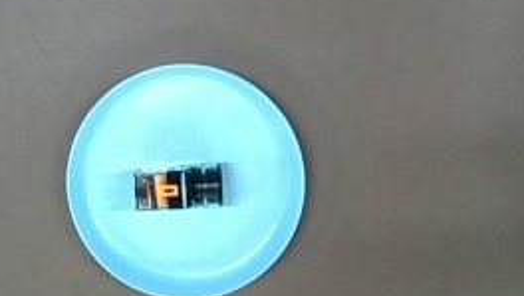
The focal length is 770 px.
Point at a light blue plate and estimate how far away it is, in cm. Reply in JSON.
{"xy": [181, 114], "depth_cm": 60.9}
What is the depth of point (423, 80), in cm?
61.1
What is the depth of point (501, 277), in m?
0.624
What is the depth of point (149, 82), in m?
0.603
